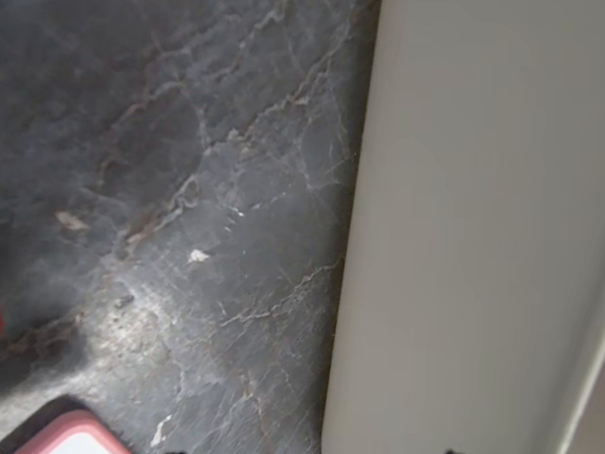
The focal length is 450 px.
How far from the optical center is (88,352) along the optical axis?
0.10 meters

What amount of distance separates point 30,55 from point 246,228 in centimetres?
5.9

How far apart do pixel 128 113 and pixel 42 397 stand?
0.198 ft

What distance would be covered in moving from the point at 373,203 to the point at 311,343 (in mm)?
51

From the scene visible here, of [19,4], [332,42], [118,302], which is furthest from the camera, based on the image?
[332,42]

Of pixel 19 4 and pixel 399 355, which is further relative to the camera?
pixel 399 355

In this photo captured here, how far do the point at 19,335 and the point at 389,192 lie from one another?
97 millimetres

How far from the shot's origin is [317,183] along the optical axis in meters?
0.14

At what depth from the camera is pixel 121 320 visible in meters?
0.10

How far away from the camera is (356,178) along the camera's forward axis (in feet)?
0.49

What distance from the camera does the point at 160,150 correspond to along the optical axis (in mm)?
103

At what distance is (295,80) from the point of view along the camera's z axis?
12.5 cm

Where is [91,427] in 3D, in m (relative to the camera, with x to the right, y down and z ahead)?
(-0.050, 0.045, 0.103)

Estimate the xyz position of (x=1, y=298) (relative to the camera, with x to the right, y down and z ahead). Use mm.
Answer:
(-58, 13, 87)

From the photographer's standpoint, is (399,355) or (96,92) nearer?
(96,92)

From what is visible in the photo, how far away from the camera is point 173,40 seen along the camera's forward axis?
101mm

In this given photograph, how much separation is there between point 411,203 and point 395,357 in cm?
4.3

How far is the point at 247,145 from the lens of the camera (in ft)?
0.39

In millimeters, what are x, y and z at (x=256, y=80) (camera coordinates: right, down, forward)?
(-11, -33, 116)

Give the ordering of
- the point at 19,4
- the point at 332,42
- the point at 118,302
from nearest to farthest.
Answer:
the point at 19,4 < the point at 118,302 < the point at 332,42

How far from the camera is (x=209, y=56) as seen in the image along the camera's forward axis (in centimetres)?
10.7

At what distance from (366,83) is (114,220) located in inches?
3.30

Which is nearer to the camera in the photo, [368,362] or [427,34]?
[427,34]
